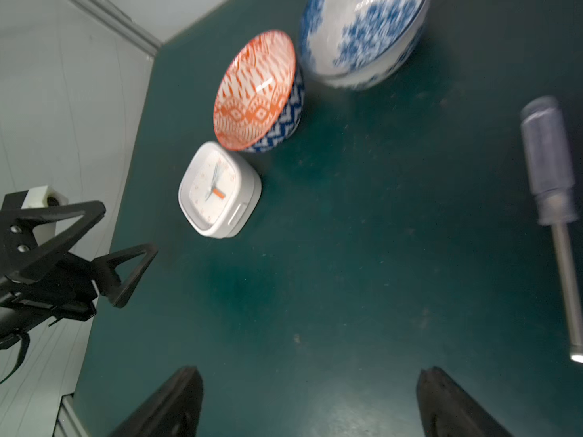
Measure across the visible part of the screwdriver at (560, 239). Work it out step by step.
True size ≈ 15.9 cm
Edge pixels: (538, 98), (580, 362)
Apparent size = sqrt((580 - 538)^2 + (362 - 98)^2) = 267 px
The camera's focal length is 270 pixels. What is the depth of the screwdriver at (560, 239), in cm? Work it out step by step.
Distance = focal length * true size / apparent size = 270 * 15.9 / 267 = 16.1 cm
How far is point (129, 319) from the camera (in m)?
0.44
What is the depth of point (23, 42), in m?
0.46
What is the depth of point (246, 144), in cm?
28.1
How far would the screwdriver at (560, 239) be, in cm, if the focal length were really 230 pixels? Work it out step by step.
Distance = focal length * true size / apparent size = 230 * 15.9 / 267 = 13.7 cm
